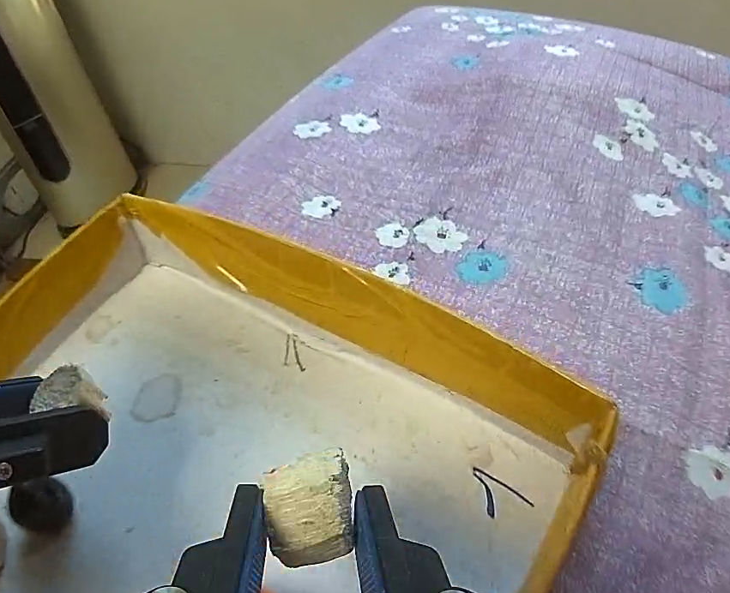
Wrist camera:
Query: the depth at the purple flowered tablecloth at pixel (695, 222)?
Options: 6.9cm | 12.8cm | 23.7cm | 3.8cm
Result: 23.7cm
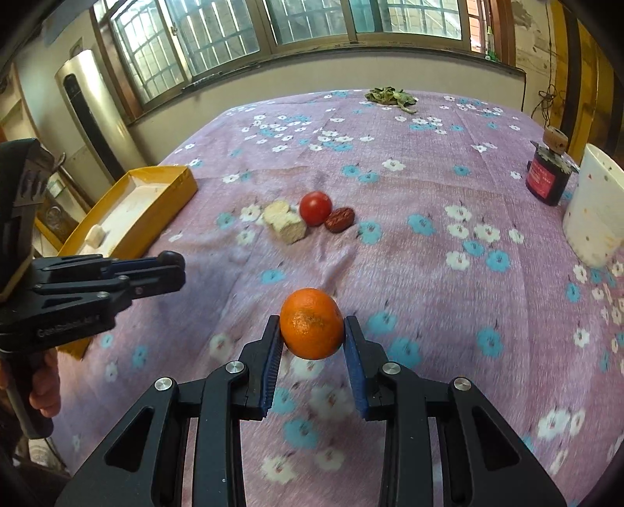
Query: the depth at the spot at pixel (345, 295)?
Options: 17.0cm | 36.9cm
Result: 17.0cm
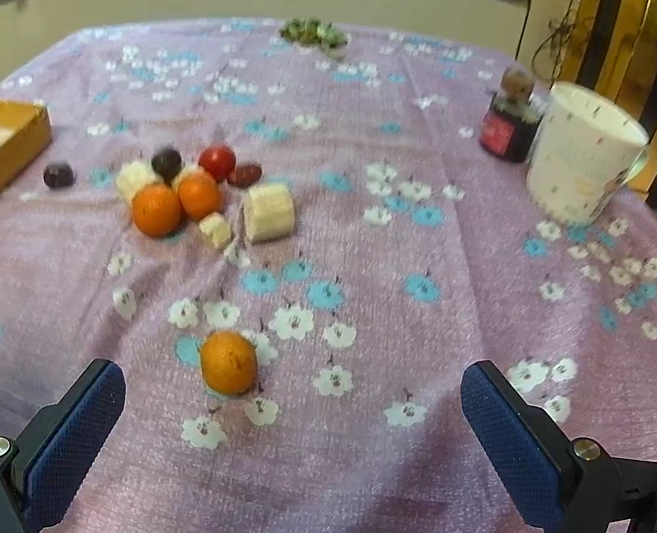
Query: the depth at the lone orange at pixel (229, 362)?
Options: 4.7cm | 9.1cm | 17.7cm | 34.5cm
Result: 17.7cm
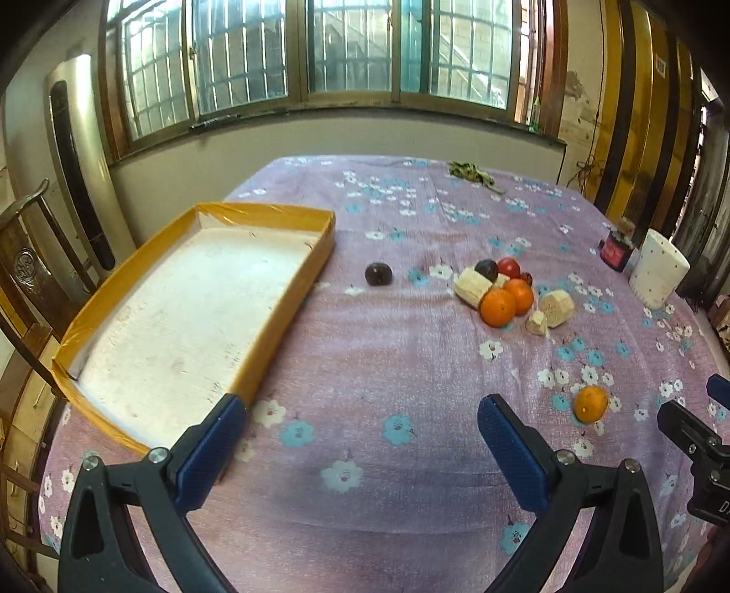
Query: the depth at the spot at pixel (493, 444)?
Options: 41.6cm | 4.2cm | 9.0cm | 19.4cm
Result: 9.0cm
